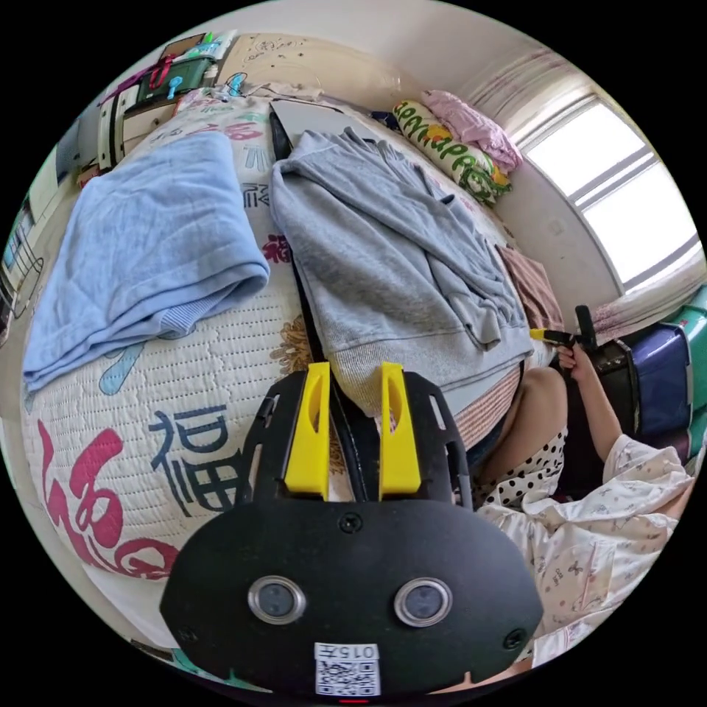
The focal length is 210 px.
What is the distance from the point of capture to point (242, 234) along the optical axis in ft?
0.56

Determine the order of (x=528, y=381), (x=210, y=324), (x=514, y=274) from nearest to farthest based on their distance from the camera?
(x=210, y=324) < (x=528, y=381) < (x=514, y=274)

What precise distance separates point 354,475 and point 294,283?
0.24m

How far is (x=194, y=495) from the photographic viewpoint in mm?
128

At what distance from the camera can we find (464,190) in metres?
1.11

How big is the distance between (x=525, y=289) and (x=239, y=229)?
0.98 metres

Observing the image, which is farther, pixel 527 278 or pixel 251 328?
pixel 527 278

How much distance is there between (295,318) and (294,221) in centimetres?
12.8

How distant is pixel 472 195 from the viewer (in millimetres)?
1167

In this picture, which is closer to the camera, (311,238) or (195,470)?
(195,470)

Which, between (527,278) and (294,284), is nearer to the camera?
(294,284)

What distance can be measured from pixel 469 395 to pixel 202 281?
382 mm

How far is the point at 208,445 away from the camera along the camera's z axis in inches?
5.93

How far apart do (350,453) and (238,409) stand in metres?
0.12

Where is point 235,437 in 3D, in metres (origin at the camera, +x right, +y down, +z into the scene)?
(-0.114, 0.072, 0.164)

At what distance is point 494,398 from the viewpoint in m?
0.35

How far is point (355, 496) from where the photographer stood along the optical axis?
0.627 feet

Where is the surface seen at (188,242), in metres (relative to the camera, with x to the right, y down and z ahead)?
(-0.176, -0.122, 0.149)

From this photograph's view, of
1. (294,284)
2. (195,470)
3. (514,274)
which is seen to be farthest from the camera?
(514,274)

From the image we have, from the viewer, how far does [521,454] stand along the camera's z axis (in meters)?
0.42

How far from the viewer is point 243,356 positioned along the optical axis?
0.19 metres

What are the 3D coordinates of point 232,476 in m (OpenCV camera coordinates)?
(-0.115, 0.106, 0.150)

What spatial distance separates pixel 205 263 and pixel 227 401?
0.14m
